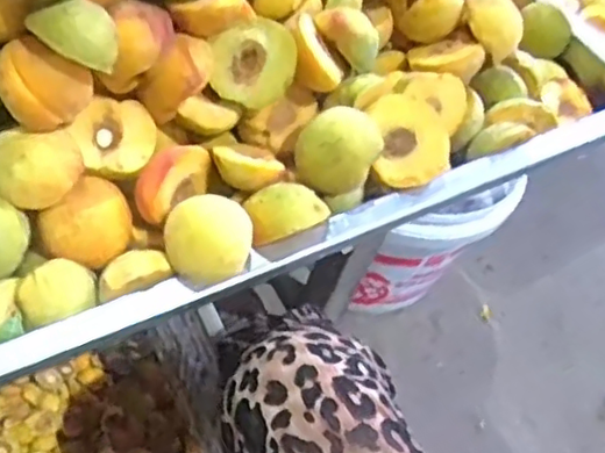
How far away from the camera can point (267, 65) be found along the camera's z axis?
525 mm

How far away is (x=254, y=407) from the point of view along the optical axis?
1.584 ft

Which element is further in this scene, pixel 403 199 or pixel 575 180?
pixel 575 180

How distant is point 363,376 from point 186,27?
0.885 ft

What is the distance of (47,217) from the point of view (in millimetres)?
465

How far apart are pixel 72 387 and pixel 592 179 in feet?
2.674

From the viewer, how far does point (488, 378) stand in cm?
100.2

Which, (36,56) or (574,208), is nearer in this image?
(36,56)

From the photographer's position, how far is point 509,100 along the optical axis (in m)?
0.650

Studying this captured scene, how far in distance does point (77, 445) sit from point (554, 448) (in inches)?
22.97

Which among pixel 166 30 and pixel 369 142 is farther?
pixel 369 142

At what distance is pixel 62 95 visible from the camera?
0.444m

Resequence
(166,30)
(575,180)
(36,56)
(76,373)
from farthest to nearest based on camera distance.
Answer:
(575,180) → (76,373) → (166,30) → (36,56)

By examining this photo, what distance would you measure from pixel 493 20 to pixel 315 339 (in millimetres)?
315

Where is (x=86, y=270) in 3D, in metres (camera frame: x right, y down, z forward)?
(-0.147, 0.030, 0.473)

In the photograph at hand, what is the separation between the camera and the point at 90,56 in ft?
1.420

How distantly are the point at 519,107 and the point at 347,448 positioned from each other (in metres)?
0.325

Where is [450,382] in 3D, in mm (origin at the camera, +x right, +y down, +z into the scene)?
(187, 204, 988)

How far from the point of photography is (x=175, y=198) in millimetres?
513

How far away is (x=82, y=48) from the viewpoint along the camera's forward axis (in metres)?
0.427

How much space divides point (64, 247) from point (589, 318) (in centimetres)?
82.6

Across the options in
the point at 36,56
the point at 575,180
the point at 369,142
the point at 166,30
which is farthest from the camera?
the point at 575,180

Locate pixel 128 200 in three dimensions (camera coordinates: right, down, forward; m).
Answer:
(-0.125, -0.019, 0.501)
